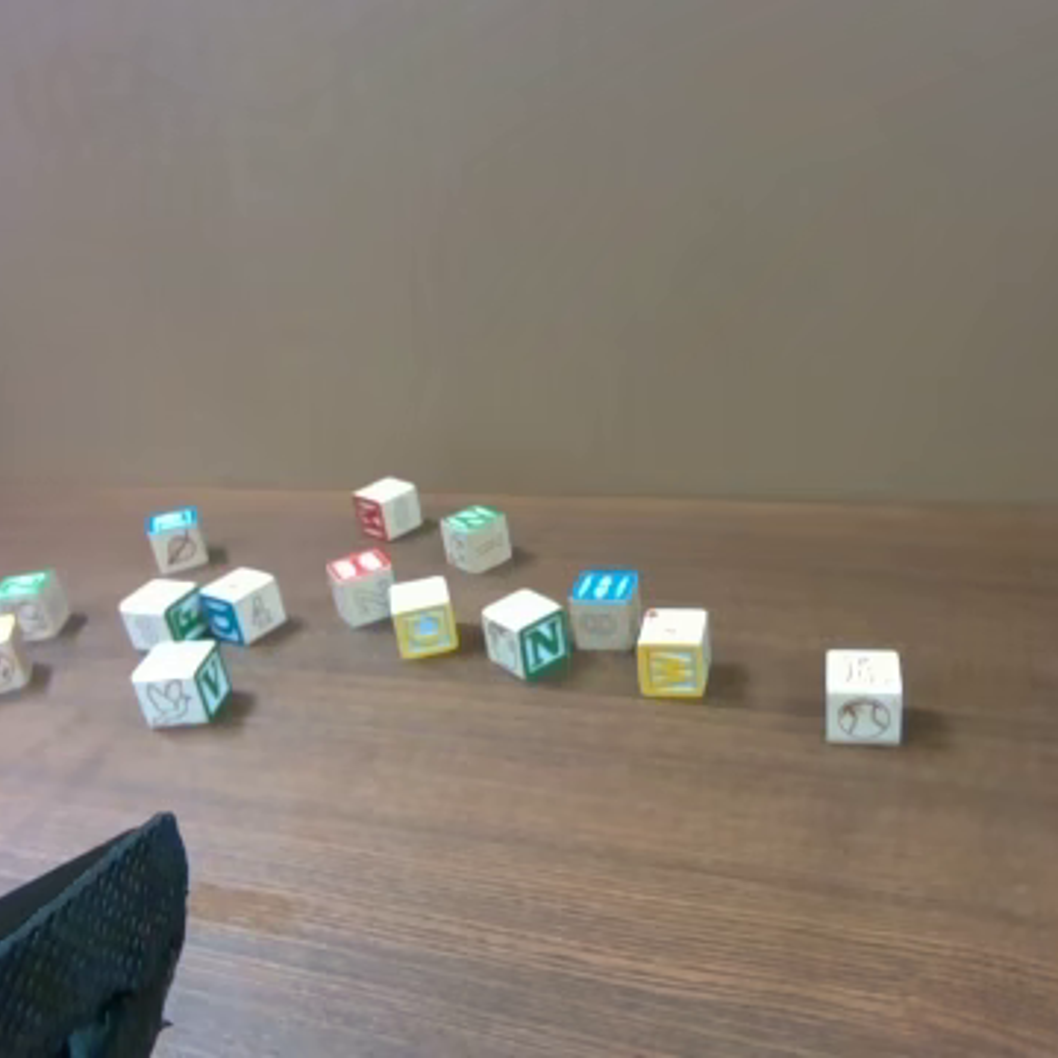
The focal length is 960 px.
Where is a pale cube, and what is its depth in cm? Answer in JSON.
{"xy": [862, 671], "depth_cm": 39.8}
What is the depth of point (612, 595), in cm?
47.6
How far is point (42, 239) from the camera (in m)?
0.706
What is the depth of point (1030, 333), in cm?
56.1
